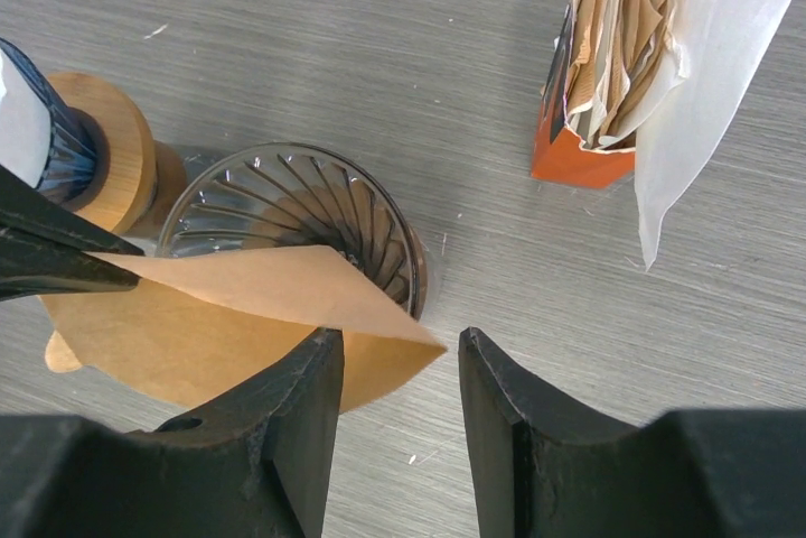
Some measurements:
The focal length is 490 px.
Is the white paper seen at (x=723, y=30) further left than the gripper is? Nope.
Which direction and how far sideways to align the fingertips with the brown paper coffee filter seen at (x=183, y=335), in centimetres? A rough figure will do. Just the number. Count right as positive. -7
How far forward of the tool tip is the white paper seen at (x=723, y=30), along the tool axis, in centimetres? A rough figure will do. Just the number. 9
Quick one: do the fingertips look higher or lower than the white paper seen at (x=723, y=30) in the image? Lower.
